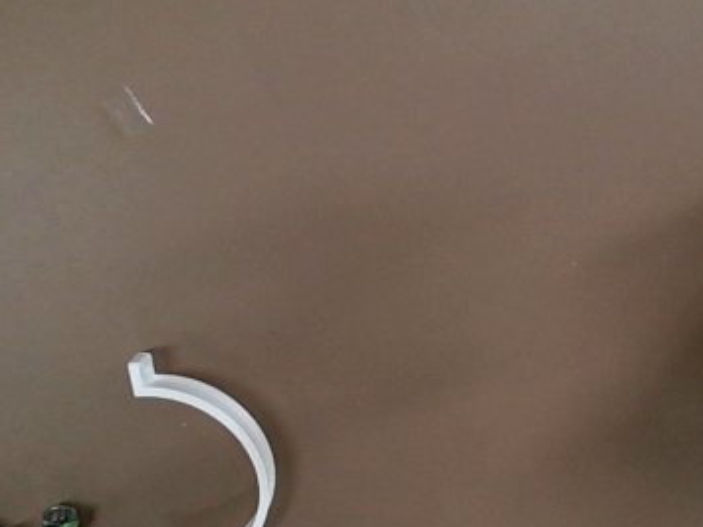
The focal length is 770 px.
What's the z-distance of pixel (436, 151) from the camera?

About 50.7 cm.

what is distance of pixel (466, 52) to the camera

About 48.8 cm.

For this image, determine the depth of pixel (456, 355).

About 54.3 cm.

